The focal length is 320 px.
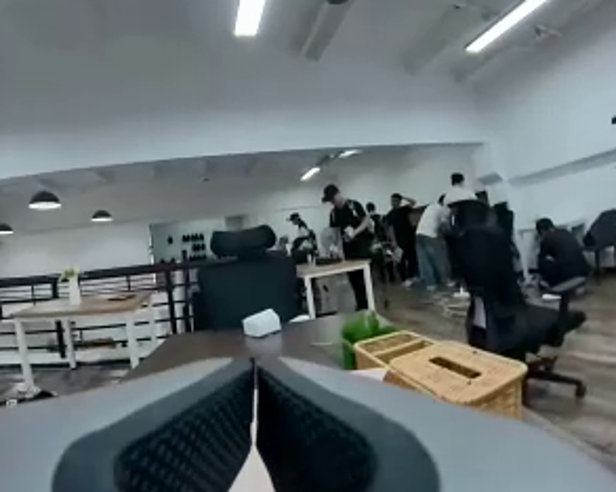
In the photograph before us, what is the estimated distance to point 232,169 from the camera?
5240mm

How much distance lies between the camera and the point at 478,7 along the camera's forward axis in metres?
2.818

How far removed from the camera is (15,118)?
2.526 meters

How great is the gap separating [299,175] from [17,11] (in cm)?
477.3

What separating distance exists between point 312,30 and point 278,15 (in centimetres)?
42.2

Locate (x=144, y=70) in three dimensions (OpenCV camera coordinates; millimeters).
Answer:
(-1875, -2035, 3018)

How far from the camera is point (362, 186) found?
586.4 centimetres

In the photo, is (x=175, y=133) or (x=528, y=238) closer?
(x=175, y=133)

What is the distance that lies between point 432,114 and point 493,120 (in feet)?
3.584

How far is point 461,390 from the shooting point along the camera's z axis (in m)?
0.387

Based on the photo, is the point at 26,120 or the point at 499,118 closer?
the point at 26,120

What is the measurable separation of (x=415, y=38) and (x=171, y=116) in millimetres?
3306

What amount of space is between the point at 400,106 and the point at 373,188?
1981 millimetres

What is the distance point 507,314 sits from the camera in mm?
1496

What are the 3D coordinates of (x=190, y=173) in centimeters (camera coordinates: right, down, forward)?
(-199.0, -121.9, 503.4)

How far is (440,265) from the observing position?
5081 millimetres

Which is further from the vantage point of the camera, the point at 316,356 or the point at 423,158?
the point at 423,158

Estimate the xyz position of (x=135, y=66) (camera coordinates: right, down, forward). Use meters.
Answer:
(-1.978, -2.090, 2.981)

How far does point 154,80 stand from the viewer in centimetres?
306.0

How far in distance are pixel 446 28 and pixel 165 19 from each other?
3.390m

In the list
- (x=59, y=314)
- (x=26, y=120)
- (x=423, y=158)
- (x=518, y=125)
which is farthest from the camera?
(x=423, y=158)

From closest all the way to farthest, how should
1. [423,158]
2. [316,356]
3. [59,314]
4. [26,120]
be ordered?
[316,356], [59,314], [26,120], [423,158]

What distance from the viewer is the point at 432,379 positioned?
0.432 m
